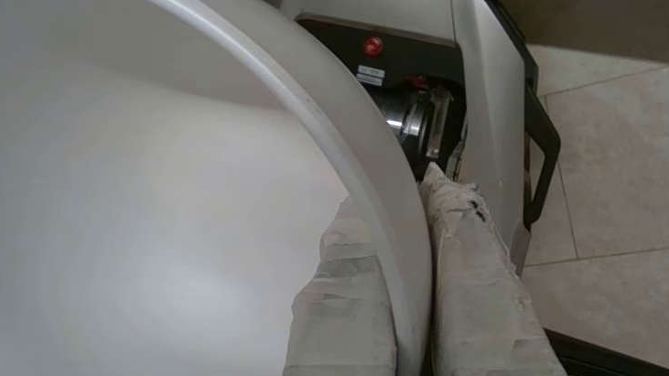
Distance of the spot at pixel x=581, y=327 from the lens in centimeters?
114.7 centimeters

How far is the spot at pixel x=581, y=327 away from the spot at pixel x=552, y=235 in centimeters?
20.6 centimeters

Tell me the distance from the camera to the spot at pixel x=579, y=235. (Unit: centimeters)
109.4 centimeters

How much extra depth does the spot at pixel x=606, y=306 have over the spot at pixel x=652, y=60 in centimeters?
16.7 centimeters

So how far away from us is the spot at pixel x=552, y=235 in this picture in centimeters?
111.5 centimeters

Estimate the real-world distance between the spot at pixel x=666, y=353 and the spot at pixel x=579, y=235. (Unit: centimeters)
29.8 centimeters

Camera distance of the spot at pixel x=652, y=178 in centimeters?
101.2 centimeters

